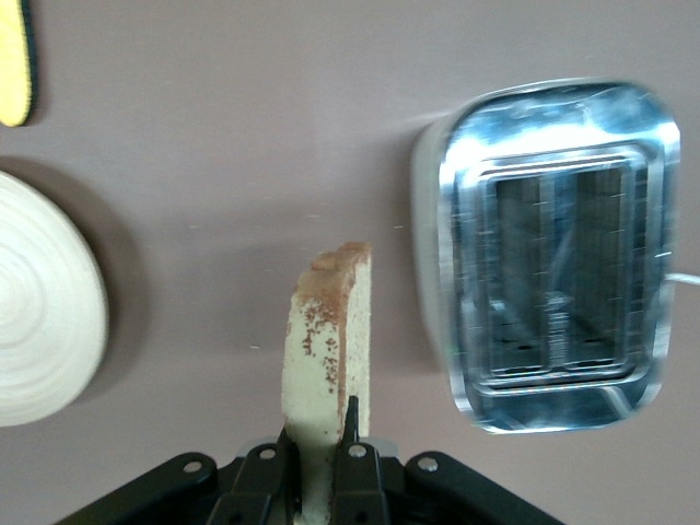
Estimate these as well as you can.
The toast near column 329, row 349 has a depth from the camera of 0.123 m.
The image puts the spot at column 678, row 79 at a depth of 0.418 m.
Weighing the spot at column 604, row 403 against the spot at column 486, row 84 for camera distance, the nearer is the spot at column 604, row 403.
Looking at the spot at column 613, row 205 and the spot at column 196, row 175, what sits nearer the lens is the spot at column 613, row 205.
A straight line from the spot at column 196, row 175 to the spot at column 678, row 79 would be 0.503 m long.
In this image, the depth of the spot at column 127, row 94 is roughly 0.439 m.
